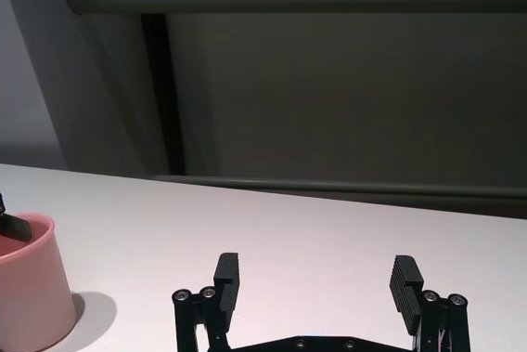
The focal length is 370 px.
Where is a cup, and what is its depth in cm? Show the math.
Pixel: (32, 301)
Edge pixels: (34, 214), (34, 351)
Size in the image = 351 - 214 = 137 px
True size: about 9.8 cm
Depth = focal length * true size / size in the image = 370 * 9.8 / 137 = 26.5 cm
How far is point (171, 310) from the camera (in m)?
0.298
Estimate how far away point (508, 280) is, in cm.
32.8
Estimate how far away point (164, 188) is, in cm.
49.3
